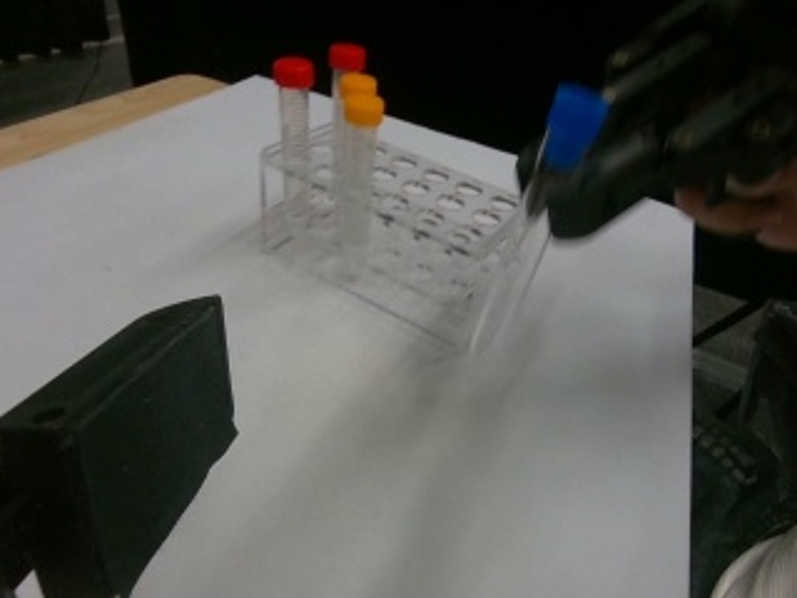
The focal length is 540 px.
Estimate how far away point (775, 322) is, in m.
0.08
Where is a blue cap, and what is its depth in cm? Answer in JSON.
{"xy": [574, 123], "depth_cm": 16.4}
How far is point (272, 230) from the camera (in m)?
0.36
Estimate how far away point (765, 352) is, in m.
0.08
